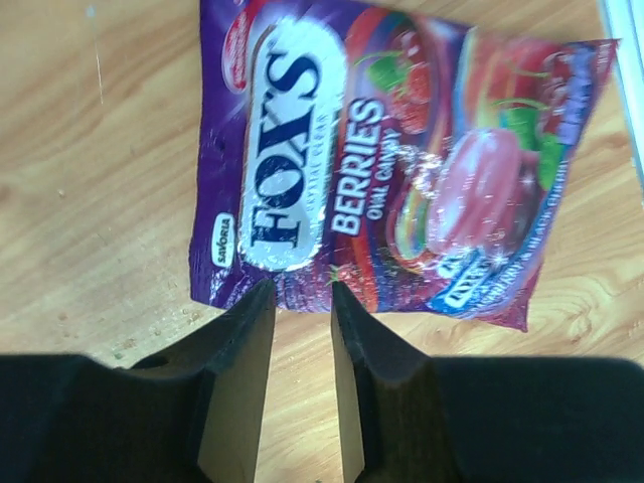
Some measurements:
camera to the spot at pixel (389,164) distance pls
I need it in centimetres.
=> 14.7cm
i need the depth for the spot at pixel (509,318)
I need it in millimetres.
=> 186mm
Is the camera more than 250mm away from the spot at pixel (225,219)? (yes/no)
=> no
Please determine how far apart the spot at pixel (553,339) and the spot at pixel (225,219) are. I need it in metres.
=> 0.190m
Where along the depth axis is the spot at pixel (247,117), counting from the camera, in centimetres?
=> 14.3cm
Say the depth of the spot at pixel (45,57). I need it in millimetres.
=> 149mm
